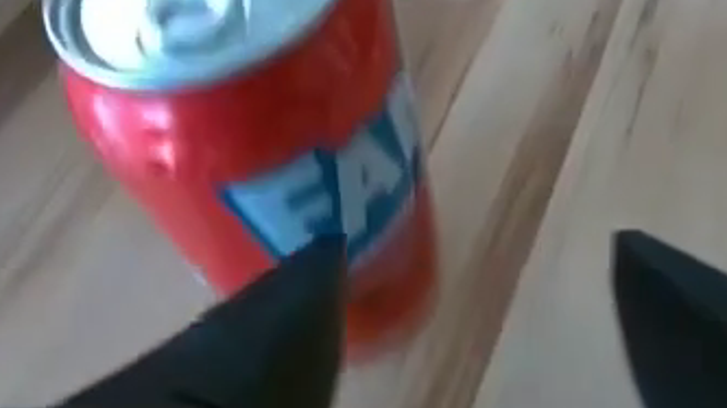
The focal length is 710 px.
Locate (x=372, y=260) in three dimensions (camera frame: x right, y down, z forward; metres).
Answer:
(0.002, 0.012, 0.161)

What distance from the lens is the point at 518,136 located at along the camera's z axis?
24.2cm

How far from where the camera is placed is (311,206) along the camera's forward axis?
133mm

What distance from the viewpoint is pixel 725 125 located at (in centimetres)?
22.9

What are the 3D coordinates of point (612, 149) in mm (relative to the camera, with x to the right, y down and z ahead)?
(84, -18, 232)

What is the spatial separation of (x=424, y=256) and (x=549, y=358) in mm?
47

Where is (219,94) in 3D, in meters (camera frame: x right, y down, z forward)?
(-0.023, -0.017, 0.113)

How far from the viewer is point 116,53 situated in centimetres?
11.8

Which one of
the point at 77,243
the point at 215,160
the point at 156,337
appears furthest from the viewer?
the point at 77,243

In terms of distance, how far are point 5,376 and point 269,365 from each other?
0.193 m

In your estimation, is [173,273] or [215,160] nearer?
[215,160]

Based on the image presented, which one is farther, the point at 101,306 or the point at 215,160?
the point at 101,306

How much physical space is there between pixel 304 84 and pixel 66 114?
20.2 centimetres

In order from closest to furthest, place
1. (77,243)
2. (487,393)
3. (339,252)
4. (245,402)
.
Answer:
(245,402) < (339,252) < (487,393) < (77,243)

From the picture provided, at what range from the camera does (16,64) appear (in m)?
0.307

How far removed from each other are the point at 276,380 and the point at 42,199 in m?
0.222

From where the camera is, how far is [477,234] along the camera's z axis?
0.739ft

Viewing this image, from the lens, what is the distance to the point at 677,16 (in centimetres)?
25.8

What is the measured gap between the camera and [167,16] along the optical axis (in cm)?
11.9

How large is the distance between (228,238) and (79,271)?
128 millimetres

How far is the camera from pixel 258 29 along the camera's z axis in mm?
114

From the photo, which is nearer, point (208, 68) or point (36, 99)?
point (208, 68)

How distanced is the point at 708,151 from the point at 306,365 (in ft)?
0.625
